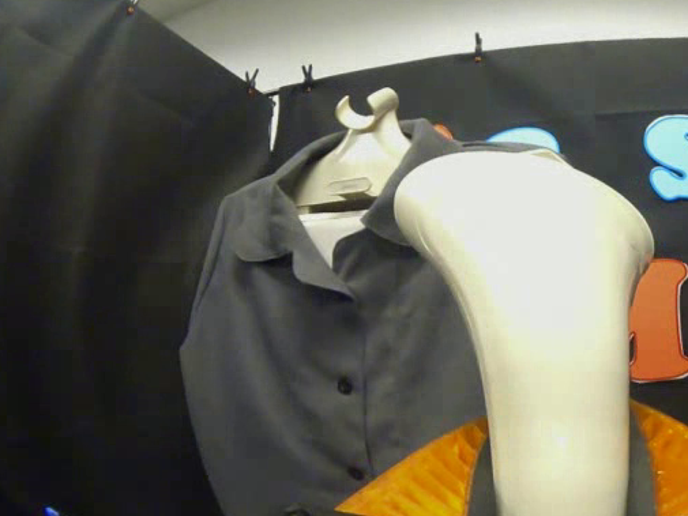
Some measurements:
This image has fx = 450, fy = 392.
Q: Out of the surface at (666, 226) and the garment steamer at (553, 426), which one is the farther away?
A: The surface at (666, 226)
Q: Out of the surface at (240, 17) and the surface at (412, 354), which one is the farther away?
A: The surface at (240, 17)
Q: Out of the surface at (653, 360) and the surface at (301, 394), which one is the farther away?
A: The surface at (653, 360)
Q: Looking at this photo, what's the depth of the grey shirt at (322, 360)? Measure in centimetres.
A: 40.0cm
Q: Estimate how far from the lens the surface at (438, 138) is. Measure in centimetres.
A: 40.0cm
